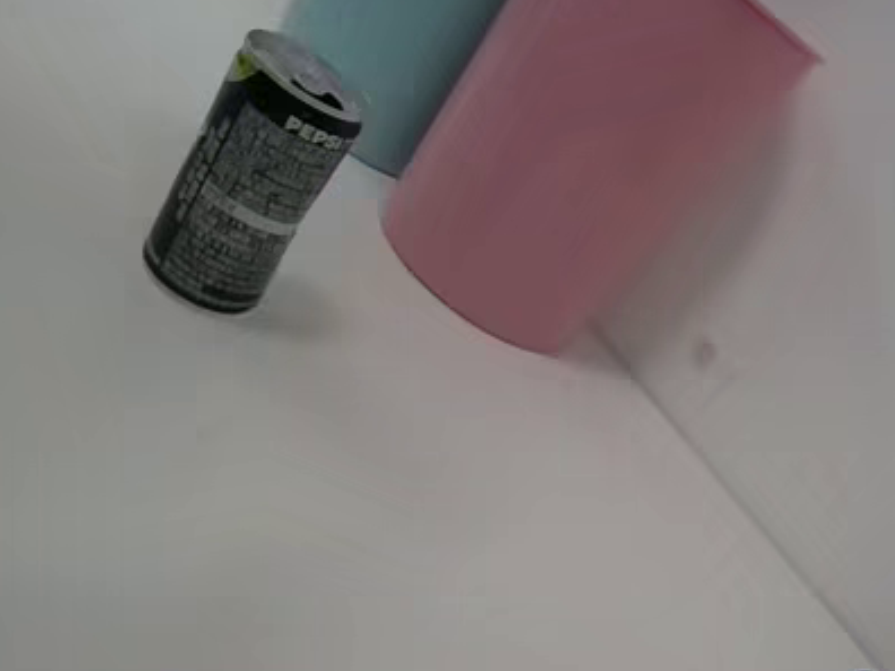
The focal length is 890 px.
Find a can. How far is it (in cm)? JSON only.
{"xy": [279, 123], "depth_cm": 32.3}
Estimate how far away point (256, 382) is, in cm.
35.8
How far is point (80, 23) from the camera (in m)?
0.48
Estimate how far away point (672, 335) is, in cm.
59.5
